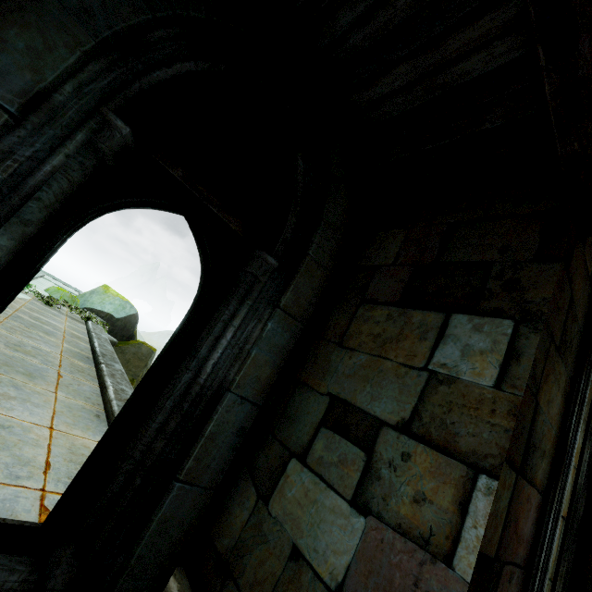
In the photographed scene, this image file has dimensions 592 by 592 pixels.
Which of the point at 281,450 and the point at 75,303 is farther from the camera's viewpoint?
the point at 75,303

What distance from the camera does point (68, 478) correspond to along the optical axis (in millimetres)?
3014

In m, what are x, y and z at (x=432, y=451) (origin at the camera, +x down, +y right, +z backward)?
(0.89, 0.78, -1.69)

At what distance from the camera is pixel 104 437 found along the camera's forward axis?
83.1 inches

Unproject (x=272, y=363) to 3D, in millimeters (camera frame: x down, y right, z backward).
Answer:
(563, -195, -2449)

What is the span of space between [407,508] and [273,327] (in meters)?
1.45

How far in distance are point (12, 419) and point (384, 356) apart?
168 inches

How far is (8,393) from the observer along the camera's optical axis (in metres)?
3.95

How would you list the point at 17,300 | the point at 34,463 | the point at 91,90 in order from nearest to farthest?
the point at 91,90 < the point at 34,463 < the point at 17,300

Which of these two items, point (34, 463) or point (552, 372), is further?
point (34, 463)

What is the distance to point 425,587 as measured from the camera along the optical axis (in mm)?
1389

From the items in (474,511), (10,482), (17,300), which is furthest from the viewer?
(17,300)

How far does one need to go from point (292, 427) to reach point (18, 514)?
7.31 ft

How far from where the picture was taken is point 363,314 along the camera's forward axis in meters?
2.64

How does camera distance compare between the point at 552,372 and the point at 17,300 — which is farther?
the point at 17,300

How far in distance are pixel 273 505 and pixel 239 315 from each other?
1.41 meters

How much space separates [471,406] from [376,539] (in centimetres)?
90

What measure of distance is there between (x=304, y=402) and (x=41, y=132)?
245cm

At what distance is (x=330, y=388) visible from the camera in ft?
7.93

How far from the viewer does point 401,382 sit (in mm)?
2041

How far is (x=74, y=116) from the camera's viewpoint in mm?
1650

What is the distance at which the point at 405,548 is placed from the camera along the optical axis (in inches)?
59.8

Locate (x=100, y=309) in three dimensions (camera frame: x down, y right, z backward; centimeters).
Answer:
(75, -1100, -1664)
